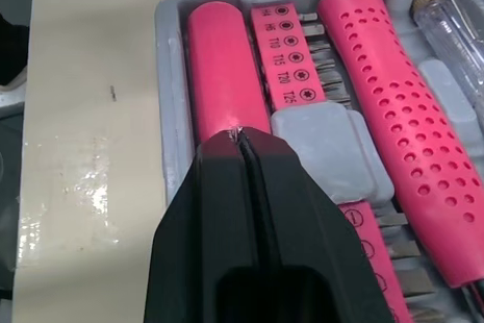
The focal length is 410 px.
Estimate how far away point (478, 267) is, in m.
0.097
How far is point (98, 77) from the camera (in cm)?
16.5
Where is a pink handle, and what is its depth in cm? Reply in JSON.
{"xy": [442, 197], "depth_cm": 10.4}
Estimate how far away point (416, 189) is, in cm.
10.8
